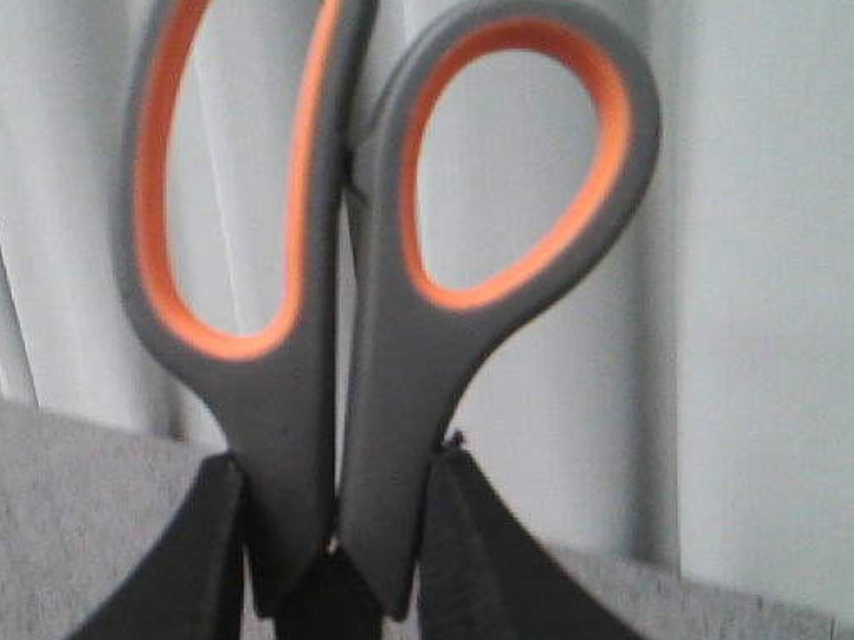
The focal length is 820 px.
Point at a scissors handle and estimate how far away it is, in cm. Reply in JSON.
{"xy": [266, 382], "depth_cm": 12.3}
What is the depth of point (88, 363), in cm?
55.6
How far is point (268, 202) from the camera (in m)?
0.43
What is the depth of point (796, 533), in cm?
35.0
